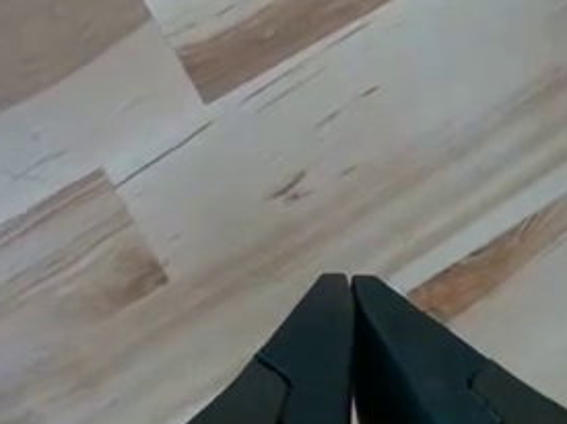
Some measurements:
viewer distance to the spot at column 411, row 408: 7.0 centimeters
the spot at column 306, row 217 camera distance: 22.1 centimeters
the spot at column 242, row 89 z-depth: 22.1 centimeters
